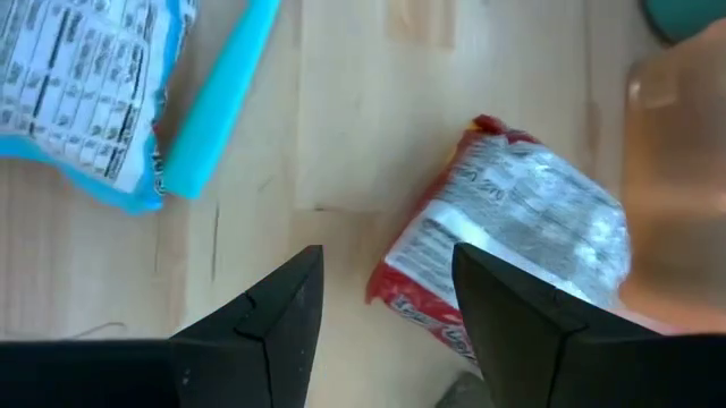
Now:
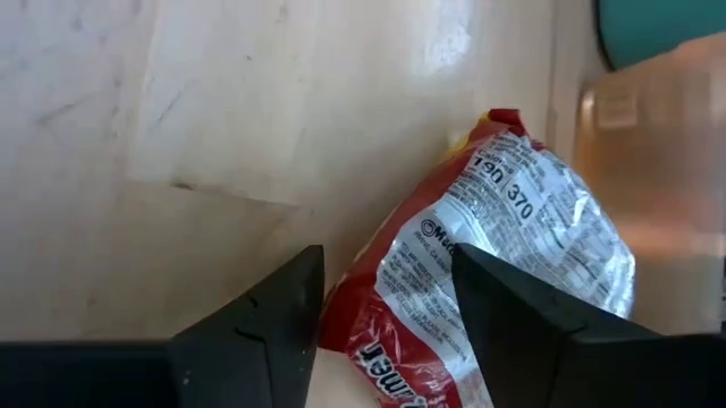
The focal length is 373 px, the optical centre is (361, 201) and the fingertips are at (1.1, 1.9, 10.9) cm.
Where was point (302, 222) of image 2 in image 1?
[384, 223]
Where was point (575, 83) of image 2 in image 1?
[623, 69]
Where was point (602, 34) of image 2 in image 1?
[652, 16]
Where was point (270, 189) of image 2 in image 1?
[363, 205]
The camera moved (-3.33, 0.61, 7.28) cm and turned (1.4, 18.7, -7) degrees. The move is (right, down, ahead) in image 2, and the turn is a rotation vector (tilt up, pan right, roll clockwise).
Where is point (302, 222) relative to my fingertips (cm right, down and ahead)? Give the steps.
Same point in image 1: (384, 223)
Lens distortion: small
With the camera's turn undone = (384, 223) rotated by (-1.4, -18.7, 7) degrees = (256, 228)
Shift in x = 256 - 302 = -46 px
Pixels from centre = 256 - 361 = -105 px
Depth = (focal length * move right - pixels from centre * move ahead) / shift = (373 * (-3.33) - (-105) * 7.28) / (-46) = (-1242.09 - (-764.4)) / (-46) = -477.69 / (-46) = 10.4 cm
Right of the camera = (x - centre x) * depth / focal length = (302 - 361) * 10.4 / 373 = -1.6 cm
Down from the camera = (y - centre y) * depth / focal length = (222 - 201) * 10.4 / 373 = 0.6 cm
Offset = (right, down, depth) - fingertips = (-1.6, 0.6, 10.4) - (1.1, 1.9, 10.9) = (-2.7, -1.3, -0.5) cm
Between the fingers? maybe
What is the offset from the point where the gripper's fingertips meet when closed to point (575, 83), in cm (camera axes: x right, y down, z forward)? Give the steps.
Same point in image 1: (623, 69)
Lens distortion: small
With the camera's turn undone = (623, 69) rotated by (-1.4, -18.7, 7) degrees = (480, 119)
Shift in x = 480 - 575 = -95 px
Pixels from centre = 480 - 361 = 119 px
Depth = (focal length * move right - pixels from centre * move ahead) / shift = (373 * (-3.33) - 119 * 7.28) / (-95) = (-1242.09 - 866.32) / (-95) = -2108.41 / (-95) = 22.2 cm
Right of the camera ~ 12.9 cm
Down from the camera ~ -7.1 cm
Offset = (right, down, depth) - fingertips = (12.9, -7.1, 22.2) - (1.1, 1.9, 10.9) = (11.8, -9.0, 11.3) cm
Between the fingers? no
